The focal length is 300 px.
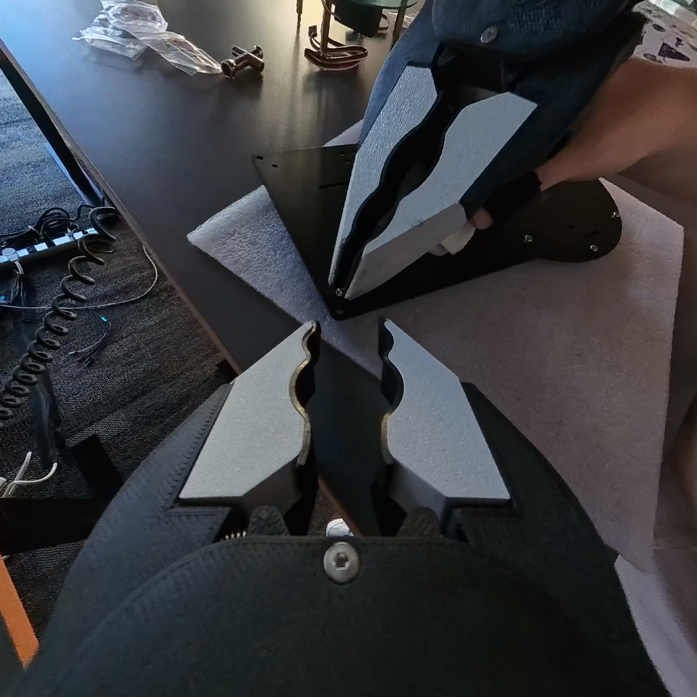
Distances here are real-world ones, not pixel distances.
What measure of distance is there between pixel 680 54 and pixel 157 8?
2.672 ft

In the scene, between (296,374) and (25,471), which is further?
(25,471)

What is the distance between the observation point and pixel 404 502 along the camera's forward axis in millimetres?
73

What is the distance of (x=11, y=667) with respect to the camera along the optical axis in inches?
12.55

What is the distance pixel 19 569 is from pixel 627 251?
146.0cm

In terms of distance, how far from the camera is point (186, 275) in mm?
160

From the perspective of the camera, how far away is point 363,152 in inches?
5.65

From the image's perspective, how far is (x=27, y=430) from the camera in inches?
38.92

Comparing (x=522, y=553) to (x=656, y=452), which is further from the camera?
(x=656, y=452)

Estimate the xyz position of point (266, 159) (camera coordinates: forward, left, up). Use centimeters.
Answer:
(19.5, 5.2, 12.1)

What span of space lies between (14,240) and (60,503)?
1.18m

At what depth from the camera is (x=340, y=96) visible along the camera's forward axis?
263 mm

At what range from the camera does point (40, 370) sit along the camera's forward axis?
0.61m

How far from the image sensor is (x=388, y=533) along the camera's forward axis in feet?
0.42

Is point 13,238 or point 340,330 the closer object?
point 340,330

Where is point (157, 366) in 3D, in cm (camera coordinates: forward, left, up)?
(115.6, 72.0, -6.5)

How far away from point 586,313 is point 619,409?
0.07 m

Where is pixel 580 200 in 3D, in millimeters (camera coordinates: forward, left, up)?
(243, -187, 120)

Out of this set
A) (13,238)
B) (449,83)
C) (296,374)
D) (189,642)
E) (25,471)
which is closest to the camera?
(189,642)

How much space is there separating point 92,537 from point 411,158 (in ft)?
0.56

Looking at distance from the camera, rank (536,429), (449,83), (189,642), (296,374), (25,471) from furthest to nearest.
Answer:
1. (25,471)
2. (536,429)
3. (449,83)
4. (296,374)
5. (189,642)

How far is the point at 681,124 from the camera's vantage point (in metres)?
0.15

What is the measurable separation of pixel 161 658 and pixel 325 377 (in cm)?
11.3
